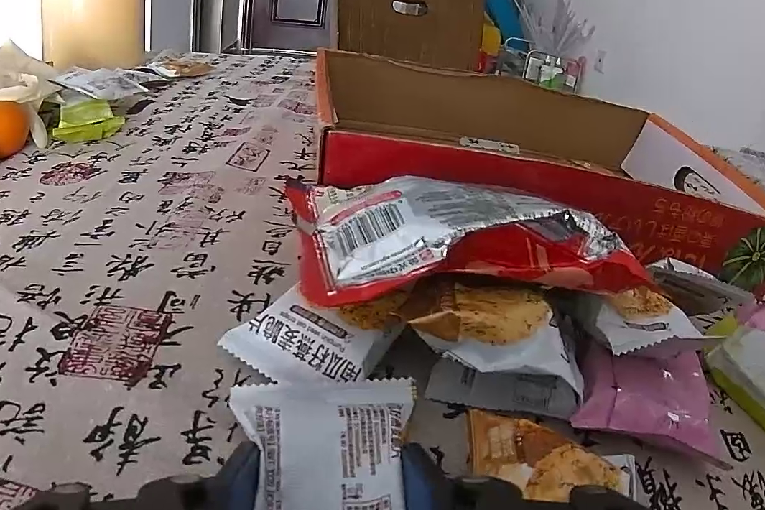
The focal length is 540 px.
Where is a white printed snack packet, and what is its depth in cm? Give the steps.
Position in the image: (298, 340)
Edges: (228, 331), (395, 339)
Span in pixels = sqrt((395 - 228)^2 + (339 - 331)^2) = 167 px
Physical span: about 6.5 cm
Distance = focal length * physical span / span in pixels = 540 * 6.5 / 167 = 21.0 cm
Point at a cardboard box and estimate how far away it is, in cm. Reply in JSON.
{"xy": [393, 9], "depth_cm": 111.3}
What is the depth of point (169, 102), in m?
0.49
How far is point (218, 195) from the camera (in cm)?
32.6
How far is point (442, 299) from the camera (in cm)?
19.2
